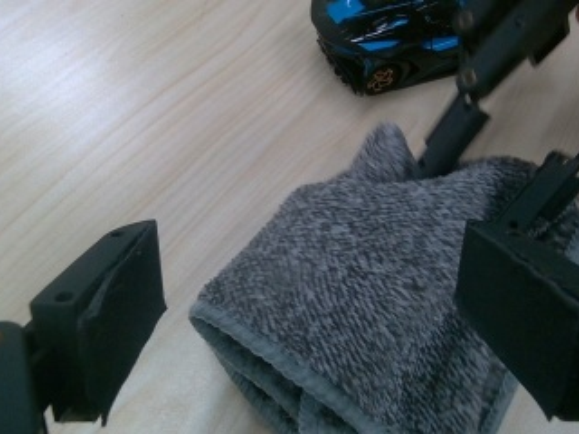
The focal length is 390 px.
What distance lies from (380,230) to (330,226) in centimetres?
1.9

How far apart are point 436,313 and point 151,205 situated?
0.472ft

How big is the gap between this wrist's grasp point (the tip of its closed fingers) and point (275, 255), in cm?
3.4

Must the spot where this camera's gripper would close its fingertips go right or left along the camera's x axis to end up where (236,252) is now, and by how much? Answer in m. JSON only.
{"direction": "left", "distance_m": 0.030}

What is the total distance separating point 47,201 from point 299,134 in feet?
0.464

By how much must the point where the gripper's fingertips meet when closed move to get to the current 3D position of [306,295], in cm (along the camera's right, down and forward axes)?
(0.1, 2.0, 2.3)

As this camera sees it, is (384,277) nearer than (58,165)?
Yes

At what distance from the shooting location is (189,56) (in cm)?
26.0

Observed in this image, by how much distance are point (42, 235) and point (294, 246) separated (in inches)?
5.20

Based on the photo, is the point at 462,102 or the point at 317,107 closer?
the point at 462,102

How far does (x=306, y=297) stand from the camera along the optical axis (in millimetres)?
136

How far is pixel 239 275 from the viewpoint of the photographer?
14.4 centimetres

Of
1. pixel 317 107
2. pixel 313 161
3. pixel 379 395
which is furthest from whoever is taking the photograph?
pixel 317 107

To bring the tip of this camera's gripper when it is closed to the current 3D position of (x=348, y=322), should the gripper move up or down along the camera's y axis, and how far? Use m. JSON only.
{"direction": "down", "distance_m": 0.028}

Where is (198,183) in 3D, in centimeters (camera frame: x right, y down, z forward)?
(-4.9, -1.8, 20.9)

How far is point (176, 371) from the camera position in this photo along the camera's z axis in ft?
0.529

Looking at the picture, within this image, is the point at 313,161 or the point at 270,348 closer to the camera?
the point at 270,348

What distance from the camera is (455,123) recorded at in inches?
6.45

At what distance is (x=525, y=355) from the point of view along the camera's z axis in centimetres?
7.0

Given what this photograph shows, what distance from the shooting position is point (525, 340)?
0.071 m

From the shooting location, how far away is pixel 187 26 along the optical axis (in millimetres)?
276

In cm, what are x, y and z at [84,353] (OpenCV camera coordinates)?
(-3.4, 2.2, 6.2)

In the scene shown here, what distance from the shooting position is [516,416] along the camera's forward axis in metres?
0.160

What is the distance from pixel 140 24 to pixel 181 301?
0.692 feet

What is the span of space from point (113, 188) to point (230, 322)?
115mm

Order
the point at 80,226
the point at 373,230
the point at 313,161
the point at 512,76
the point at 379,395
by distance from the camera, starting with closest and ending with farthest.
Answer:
the point at 379,395 < the point at 373,230 < the point at 80,226 < the point at 313,161 < the point at 512,76

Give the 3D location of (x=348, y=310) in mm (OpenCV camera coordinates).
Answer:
(20, 32, 134)
